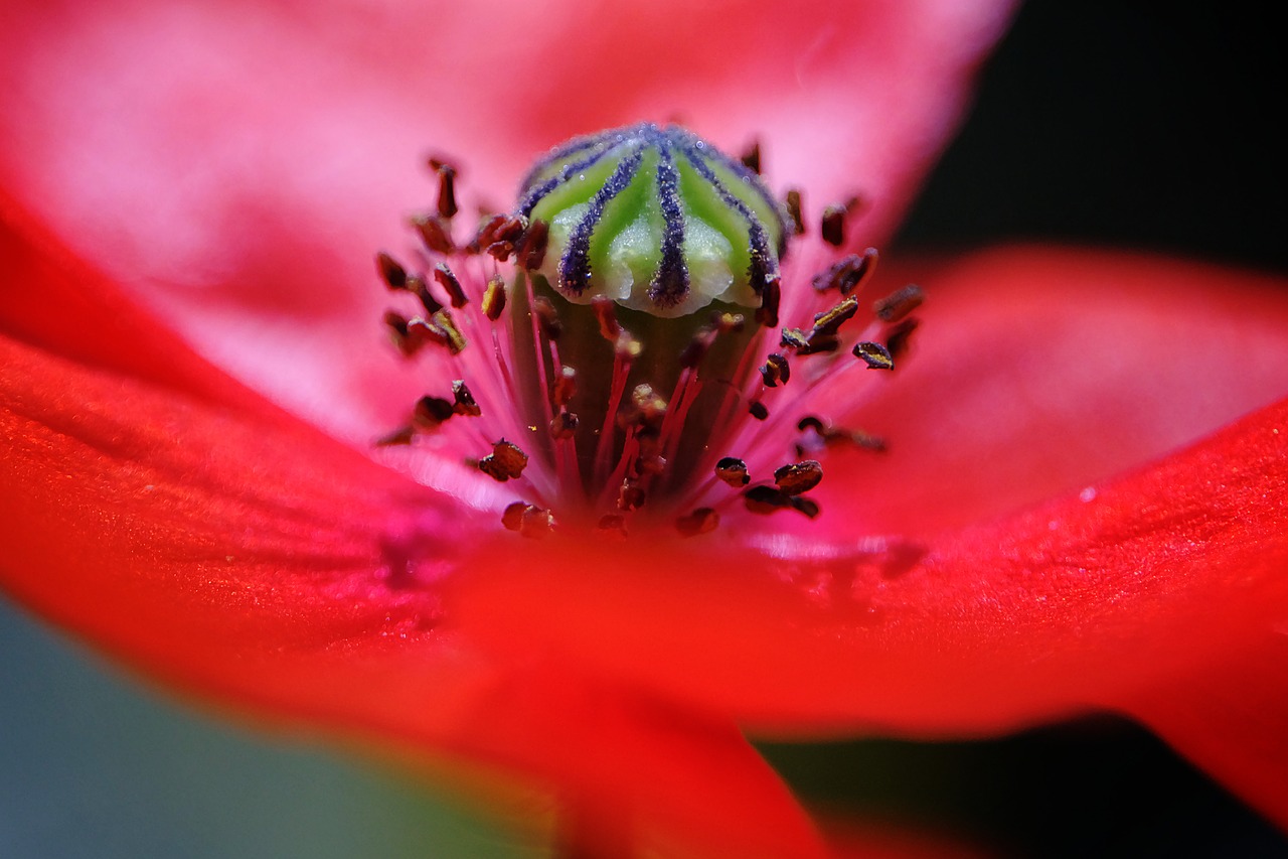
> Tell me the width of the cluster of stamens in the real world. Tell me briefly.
Probably around 0.6 inches.
